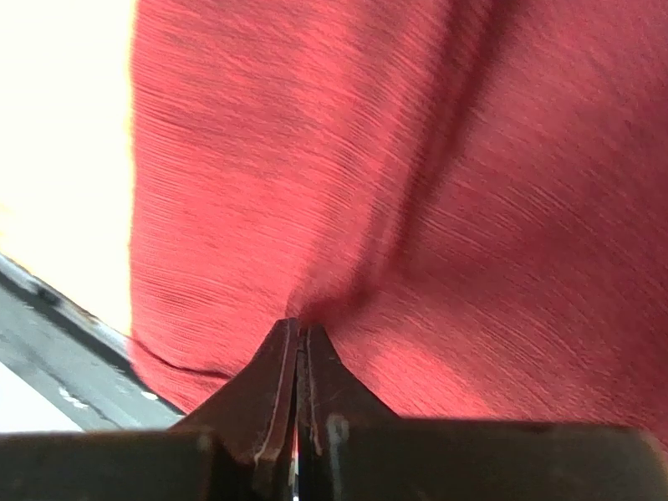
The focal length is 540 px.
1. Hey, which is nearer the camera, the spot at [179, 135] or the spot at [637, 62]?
The spot at [637, 62] is nearer the lens.
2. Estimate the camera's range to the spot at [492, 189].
Its depth is about 11.1 cm.
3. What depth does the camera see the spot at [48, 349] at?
It's 34.7 cm away.
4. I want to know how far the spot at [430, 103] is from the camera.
I'd estimate 10.8 cm.
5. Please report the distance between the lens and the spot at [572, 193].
It's roughly 10.3 cm from the lens.
